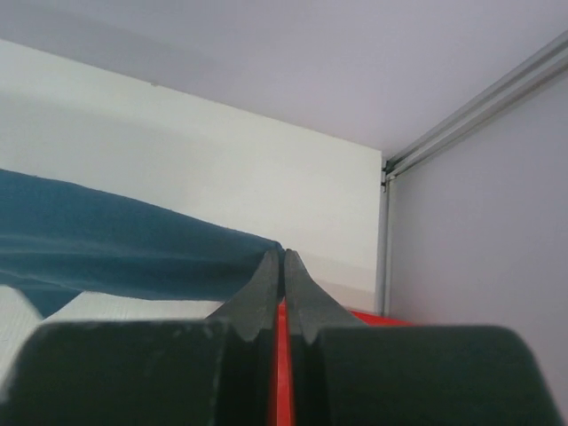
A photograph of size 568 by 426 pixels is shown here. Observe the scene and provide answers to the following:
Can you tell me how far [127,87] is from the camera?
1.710 ft

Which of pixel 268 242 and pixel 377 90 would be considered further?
pixel 377 90

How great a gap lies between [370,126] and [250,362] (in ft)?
1.87

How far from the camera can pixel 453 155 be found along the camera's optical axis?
0.53m

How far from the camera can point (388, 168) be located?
663mm

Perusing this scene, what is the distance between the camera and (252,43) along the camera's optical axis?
0.44 meters

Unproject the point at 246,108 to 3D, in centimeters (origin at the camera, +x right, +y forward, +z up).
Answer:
(-6.4, 56.8, 17.9)

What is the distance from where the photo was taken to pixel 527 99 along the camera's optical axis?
16.57 inches

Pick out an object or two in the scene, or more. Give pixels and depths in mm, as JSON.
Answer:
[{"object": "teal cloth", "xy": [115, 253], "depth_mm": 139}]

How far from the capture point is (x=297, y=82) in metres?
0.49

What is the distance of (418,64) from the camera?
0.43 m

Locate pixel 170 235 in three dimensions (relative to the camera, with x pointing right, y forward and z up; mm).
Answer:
(-46, 140, -7)

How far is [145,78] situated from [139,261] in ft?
1.56

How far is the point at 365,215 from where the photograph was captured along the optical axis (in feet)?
1.93

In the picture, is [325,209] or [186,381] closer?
[186,381]

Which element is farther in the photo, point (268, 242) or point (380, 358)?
point (268, 242)

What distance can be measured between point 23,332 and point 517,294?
1.848ft

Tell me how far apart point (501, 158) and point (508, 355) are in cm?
49.1
